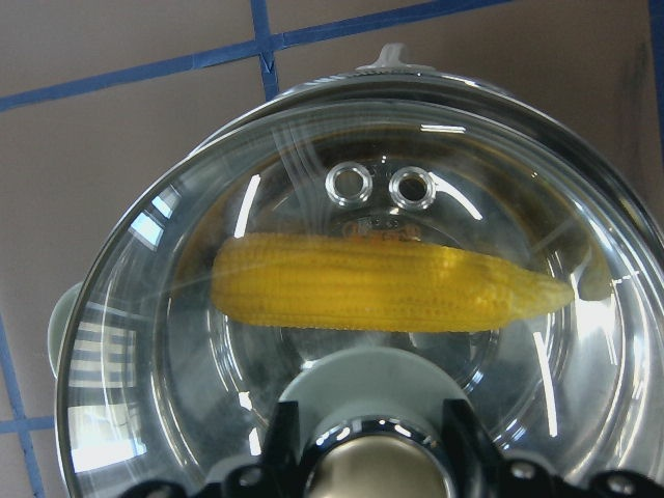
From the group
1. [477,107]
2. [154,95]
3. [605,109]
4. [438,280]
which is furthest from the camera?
[154,95]

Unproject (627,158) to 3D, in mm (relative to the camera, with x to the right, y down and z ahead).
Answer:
(180, -55, 297)

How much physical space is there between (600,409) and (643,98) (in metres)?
0.194

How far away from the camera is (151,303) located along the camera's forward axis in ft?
0.684

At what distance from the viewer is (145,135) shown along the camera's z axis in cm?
33.0

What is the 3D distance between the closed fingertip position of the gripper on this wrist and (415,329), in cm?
8.1

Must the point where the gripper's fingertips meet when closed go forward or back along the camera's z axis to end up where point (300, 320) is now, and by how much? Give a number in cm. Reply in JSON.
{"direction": "forward", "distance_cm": 7.7}

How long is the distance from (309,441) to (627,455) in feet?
0.468

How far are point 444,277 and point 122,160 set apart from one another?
0.787 feet

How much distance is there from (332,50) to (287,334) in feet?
0.597

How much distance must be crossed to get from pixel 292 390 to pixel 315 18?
0.813 feet

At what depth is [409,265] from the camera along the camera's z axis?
22.7 cm

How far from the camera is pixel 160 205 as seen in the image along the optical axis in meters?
0.193

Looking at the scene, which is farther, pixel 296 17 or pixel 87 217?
pixel 87 217

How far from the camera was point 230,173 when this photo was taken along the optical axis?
7.98 inches

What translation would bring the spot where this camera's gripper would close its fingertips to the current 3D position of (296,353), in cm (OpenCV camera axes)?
(-3.5, 0.2, 11.7)

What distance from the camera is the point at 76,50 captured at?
0.328 meters

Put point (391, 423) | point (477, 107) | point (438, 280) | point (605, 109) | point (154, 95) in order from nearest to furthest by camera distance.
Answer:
1. point (391, 423)
2. point (477, 107)
3. point (438, 280)
4. point (605, 109)
5. point (154, 95)

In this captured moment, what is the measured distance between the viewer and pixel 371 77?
18.1 cm

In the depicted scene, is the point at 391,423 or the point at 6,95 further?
the point at 6,95

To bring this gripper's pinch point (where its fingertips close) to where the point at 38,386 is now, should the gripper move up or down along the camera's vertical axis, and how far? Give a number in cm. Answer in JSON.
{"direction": "down", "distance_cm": 4.7}

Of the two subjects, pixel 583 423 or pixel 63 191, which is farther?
pixel 63 191

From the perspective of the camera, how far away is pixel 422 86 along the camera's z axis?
0.589ft

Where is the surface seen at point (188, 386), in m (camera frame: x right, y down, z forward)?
(-0.072, 0.067, 0.229)

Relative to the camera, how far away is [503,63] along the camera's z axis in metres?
0.298

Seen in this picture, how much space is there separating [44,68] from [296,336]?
259 mm

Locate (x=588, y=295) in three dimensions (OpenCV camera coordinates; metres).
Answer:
(0.116, 0.023, 0.222)
